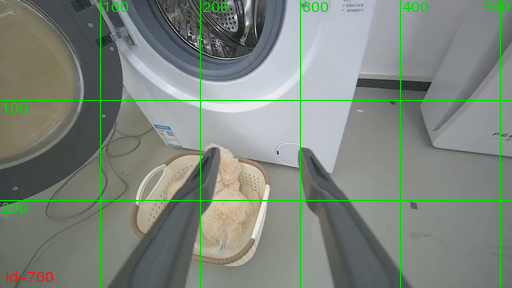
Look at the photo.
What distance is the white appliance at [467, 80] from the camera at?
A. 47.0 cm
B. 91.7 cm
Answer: A.
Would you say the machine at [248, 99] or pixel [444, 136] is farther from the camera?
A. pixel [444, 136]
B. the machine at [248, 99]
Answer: A.
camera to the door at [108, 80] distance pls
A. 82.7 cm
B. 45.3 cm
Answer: B.
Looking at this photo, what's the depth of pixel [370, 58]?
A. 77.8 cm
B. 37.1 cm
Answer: A.
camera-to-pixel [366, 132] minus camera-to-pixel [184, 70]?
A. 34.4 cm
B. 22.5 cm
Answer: B.
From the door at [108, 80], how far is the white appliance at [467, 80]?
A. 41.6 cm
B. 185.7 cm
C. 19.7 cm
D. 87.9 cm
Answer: D.
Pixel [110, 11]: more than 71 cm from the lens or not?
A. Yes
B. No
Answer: B.
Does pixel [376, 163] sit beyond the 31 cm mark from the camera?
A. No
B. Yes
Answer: B.
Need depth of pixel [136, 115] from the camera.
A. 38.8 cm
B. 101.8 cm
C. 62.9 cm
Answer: B.
